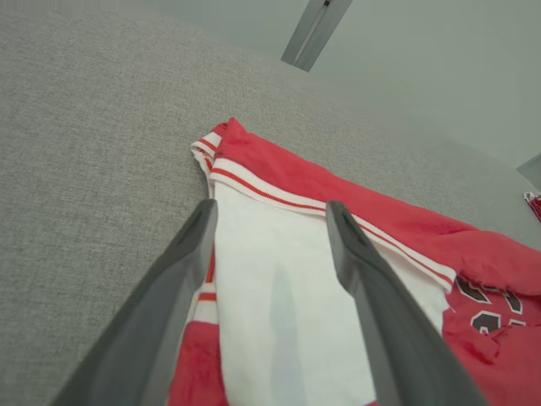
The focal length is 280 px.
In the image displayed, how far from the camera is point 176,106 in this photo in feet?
0.646

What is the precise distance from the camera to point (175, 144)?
0.177 metres

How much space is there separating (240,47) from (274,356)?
12.50 inches

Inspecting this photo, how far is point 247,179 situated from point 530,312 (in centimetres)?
27.4

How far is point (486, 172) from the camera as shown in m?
0.432

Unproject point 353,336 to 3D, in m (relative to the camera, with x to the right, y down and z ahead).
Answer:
(0.043, 0.069, 0.144)

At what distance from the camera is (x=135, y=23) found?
24.3 centimetres

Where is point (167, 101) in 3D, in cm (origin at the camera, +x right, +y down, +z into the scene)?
(-7.6, -7.5, 19.7)

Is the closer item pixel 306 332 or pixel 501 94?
pixel 306 332

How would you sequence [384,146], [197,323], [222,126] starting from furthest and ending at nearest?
[384,146], [222,126], [197,323]

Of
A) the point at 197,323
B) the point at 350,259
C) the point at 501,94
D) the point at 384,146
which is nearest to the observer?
the point at 350,259

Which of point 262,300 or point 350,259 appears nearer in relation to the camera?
point 350,259

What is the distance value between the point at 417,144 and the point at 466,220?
0.116 m

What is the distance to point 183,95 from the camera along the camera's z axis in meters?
0.208

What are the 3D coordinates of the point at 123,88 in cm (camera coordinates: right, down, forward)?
(-10.3, -8.0, 18.5)

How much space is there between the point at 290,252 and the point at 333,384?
65 mm

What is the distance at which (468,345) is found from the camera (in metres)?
0.179

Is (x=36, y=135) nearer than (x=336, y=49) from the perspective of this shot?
Yes

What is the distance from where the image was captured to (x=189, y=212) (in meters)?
0.155

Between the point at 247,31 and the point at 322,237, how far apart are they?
0.575 meters

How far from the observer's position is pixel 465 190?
340 millimetres

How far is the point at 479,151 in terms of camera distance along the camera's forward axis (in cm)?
49.7
